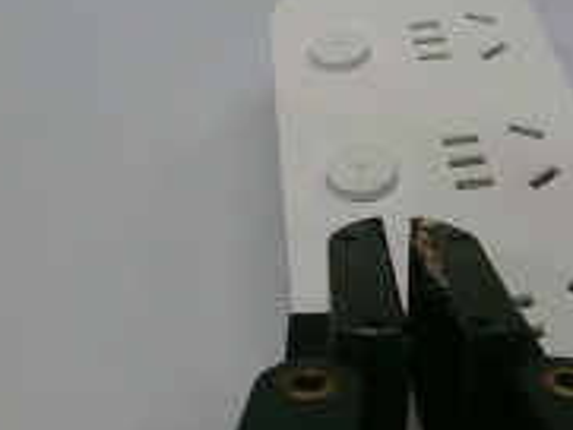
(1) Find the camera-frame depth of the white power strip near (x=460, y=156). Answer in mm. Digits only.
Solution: 138
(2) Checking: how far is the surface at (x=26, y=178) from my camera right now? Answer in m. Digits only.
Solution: 0.20
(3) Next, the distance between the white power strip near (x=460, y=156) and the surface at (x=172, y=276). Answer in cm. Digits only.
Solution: 7
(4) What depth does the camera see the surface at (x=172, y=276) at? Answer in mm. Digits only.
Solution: 167
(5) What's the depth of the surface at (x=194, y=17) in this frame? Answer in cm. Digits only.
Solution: 25
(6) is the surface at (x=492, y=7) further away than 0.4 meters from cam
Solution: no
